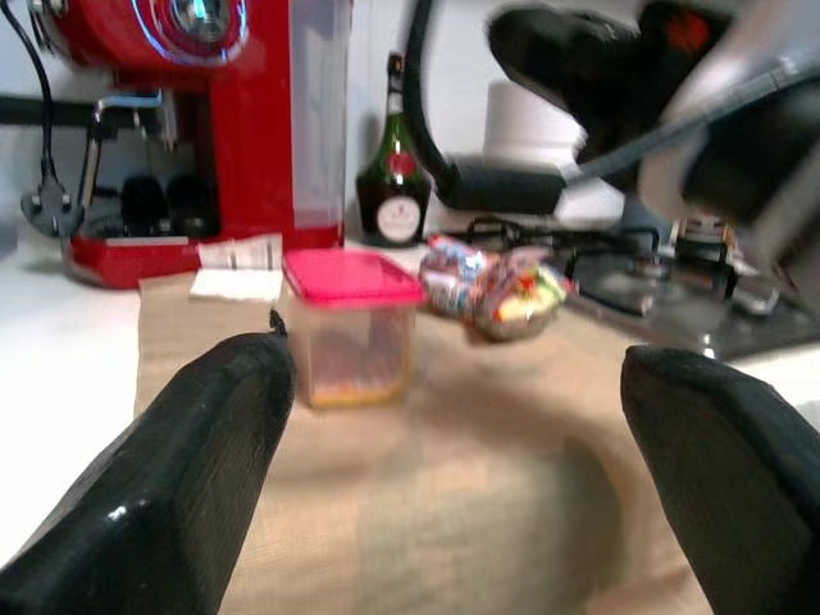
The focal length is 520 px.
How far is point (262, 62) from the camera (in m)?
0.442
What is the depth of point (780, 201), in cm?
13.7
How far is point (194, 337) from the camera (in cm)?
35.1
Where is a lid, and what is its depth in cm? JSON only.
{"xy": [328, 278], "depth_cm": 26.7}
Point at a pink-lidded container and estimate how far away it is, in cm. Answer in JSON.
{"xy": [349, 306], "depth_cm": 24.2}
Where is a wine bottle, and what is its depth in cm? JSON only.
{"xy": [393, 186], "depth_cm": 64.2}
